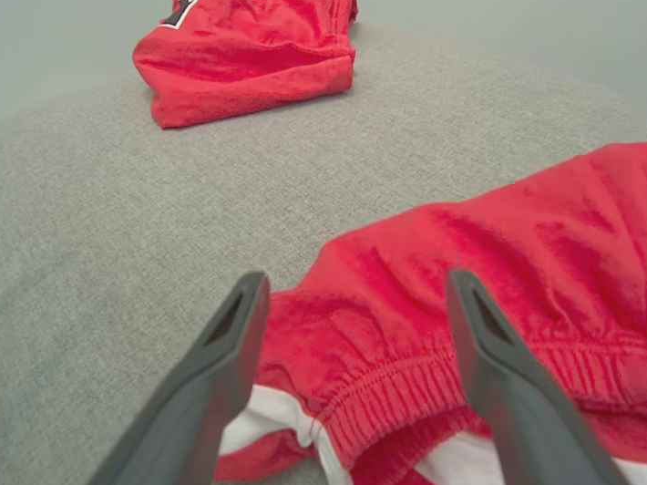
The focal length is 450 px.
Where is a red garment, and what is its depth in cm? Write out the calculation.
Position in the image: (249, 52)
Edge pixels: (133, 54), (354, 54)
Span in the image = 354 - 133 = 221 px
Real span ~ 16.9 cm
Depth = focal length * real span / span in the image = 450 * 16.9 / 221 = 34.4 cm
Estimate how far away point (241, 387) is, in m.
0.086
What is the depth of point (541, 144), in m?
0.280
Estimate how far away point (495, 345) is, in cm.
8.3
